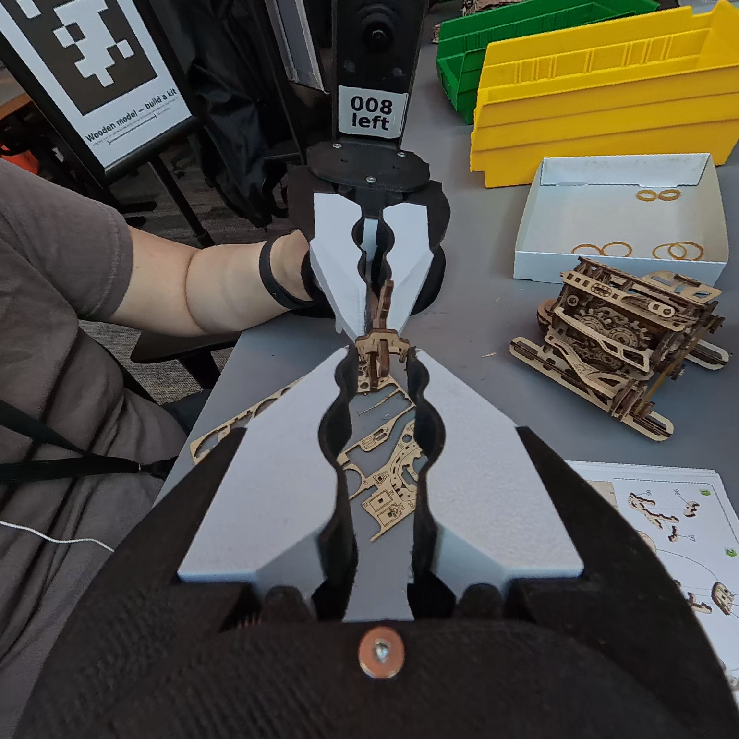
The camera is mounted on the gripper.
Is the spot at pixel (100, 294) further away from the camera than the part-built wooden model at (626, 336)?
Yes
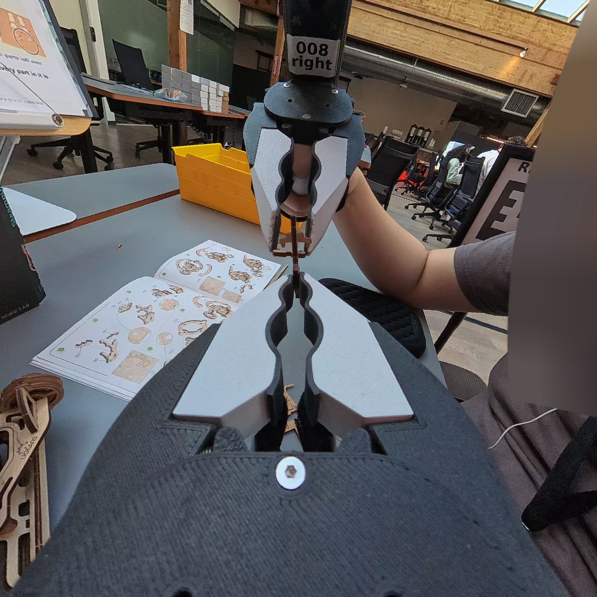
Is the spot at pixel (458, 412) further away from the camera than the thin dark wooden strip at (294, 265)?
No
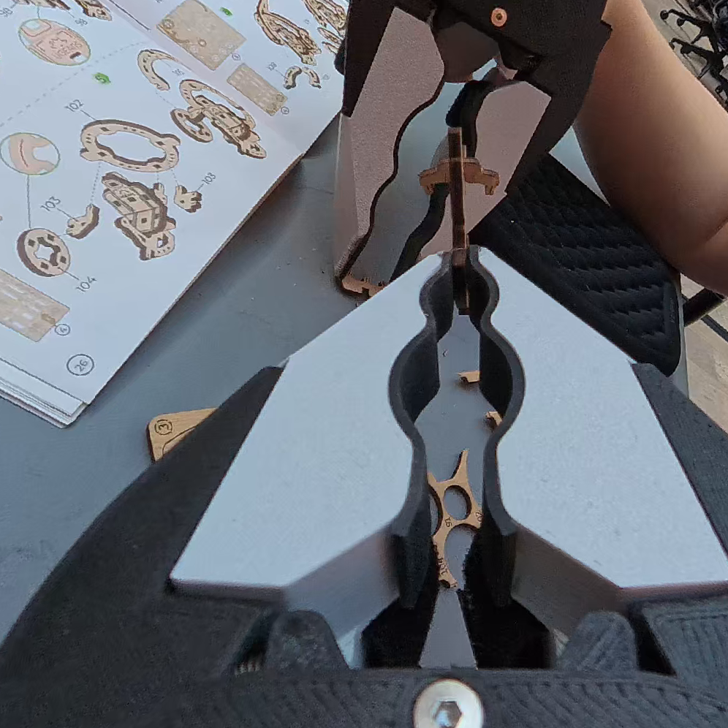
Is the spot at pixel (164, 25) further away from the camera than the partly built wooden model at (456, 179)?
Yes
